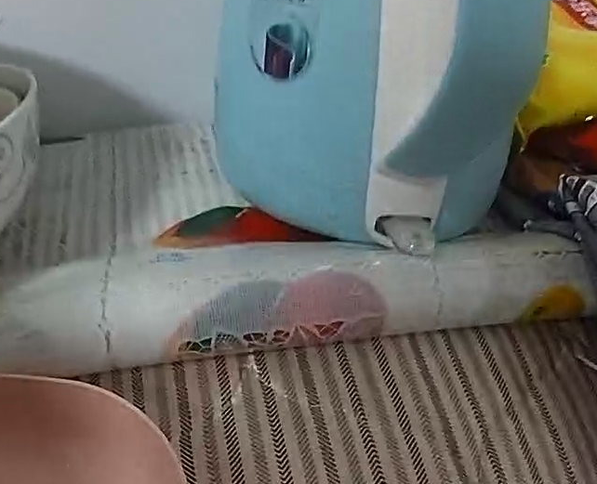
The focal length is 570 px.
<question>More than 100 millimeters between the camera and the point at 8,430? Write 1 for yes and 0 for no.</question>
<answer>1</answer>
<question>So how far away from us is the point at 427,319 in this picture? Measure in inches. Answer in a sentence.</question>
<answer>In this image, the depth of the point at 427,319 is roughly 8.5 inches.</answer>
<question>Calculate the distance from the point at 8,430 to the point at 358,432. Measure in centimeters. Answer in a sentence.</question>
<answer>The point at 8,430 and the point at 358,432 are 11.9 centimeters apart.</answer>
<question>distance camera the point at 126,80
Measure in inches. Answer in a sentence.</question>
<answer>Measured from the camera, the point at 126,80 is 12.8 inches away.</answer>
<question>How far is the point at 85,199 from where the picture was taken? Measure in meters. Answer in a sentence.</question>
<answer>From where the picture was taken, the point at 85,199 is about 0.280 meters away.</answer>
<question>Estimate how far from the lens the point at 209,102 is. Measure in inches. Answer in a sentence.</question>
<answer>The z-distance from the camera to the point at 209,102 is 13.7 inches.</answer>
